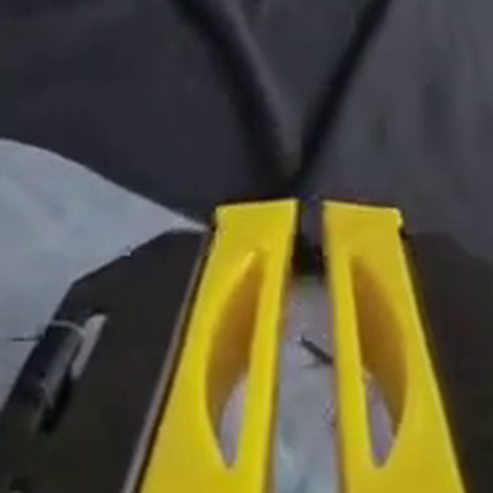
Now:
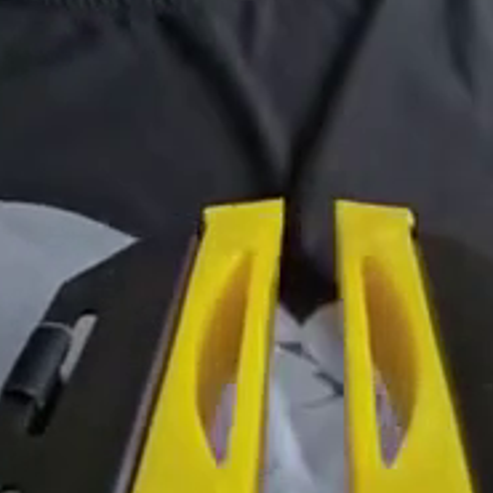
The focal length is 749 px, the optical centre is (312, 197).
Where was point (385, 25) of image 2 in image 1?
[398, 11]
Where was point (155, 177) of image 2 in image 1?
[148, 127]
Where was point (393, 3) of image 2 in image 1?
out of view
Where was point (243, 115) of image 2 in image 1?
[243, 75]
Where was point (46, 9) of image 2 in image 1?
out of view
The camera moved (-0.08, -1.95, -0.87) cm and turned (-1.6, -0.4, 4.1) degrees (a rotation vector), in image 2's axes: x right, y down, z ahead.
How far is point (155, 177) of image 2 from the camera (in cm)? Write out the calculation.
In image 1: (148, 127)
Lens distortion: small
With the camera's turn undone = (148, 127) rotated by (1.6, 0.4, -4.1) degrees = (148, 118)
Shift in y = 118 − 177 = -59 px
Pixels from centre = 118 − 197 = -79 px
Depth = (focal length × move down − pixels from centre × move ahead) ÷ shift = (749 × (-1.95) − (-79) × (-0.87)) ÷ (-59) = (-1460.55 − 68.73) ÷ (-59) = -1529.28 ÷ (-59) = 25.9 cm
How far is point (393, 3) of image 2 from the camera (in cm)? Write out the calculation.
In image 1: out of view, so can't triangulate
Estimated depth ≈ 35.9 cm
